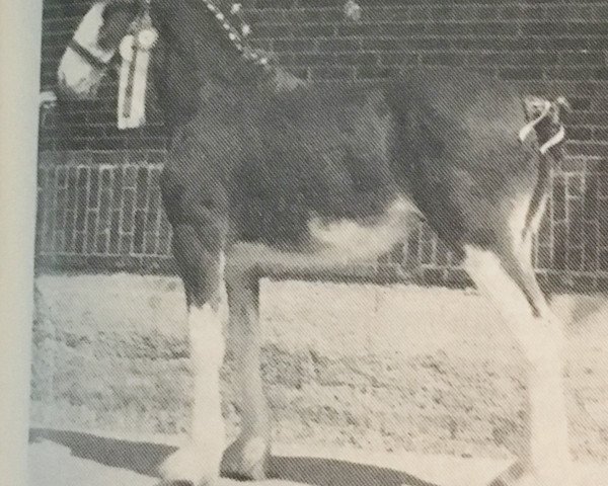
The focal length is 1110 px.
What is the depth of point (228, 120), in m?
4.402
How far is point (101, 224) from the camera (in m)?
4.504
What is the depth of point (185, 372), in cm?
437.6
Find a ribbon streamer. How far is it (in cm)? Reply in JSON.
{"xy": [135, 74], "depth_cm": 450.1}
